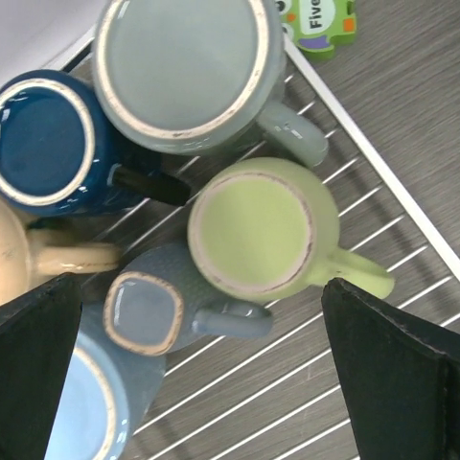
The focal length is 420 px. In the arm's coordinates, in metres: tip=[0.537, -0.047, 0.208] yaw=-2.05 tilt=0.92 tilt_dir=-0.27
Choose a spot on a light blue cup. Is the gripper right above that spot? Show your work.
Light blue cup: at (113, 380)
Going straight down, the gripper lands at: (225, 275)
Offset right in the image ≈ -0.069 m
Offset up in the image ≈ -0.062 m
Image right, in the arm's axes = (cos(yaw), sin(yaw)) = (cos(-2.05), sin(-2.05)) = (-0.461, -0.887)
Image up, in the arm's axes = (-sin(yaw), cos(yaw)) = (0.887, -0.461)
Move = offset right · image right + offset up · image up = -0.069 · (-0.461, -0.887) + (-0.062) · (0.887, -0.461) = (-0.023, 0.090) m
New position = tip + move = (0.537, -0.047) + (-0.023, 0.090) = (0.514, 0.043) m
Distance to move = √((-0.023)² + 0.090²) = 0.093 m
Lined up (within 0.02 m)? 0.093 ≥ 0.02, so no
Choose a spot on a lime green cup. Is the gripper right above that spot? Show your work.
Lime green cup: at (263, 222)
Going straight down, the gripper lands at: (225, 275)
Offset right in the image ≈ 0.017 m
Offset up in the image ≈ 0.024 m
Image right, in the arm's axes = (cos(yaw), sin(yaw)) = (cos(-2.05), sin(-2.05)) = (-0.461, -0.887)
Image up, in the arm's axes = (-sin(yaw), cos(yaw)) = (0.887, -0.461)
Move = offset right · image right + offset up · image up = 0.017 · (-0.461, -0.887) + 0.024 · (0.887, -0.461) = (0.013, -0.026) m
New position = tip + move = (0.537, -0.047) + (0.013, -0.026) = (0.550, -0.073) m
Distance to move = √(0.013² + (-0.026)²) = 0.029 m
Lined up (within 0.02 m)? 0.029 ≥ 0.02, so no
